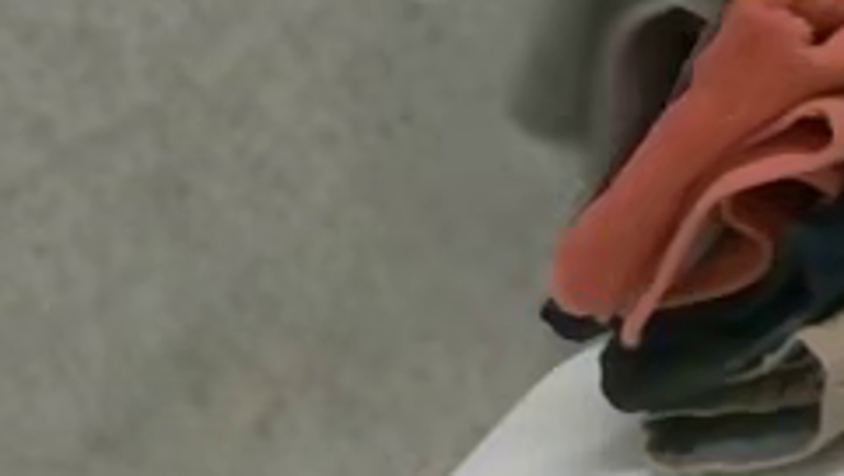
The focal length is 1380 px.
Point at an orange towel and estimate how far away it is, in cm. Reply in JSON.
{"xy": [814, 68], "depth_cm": 55.4}
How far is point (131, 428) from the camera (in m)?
0.754
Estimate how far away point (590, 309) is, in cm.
66.2
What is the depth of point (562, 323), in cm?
71.1
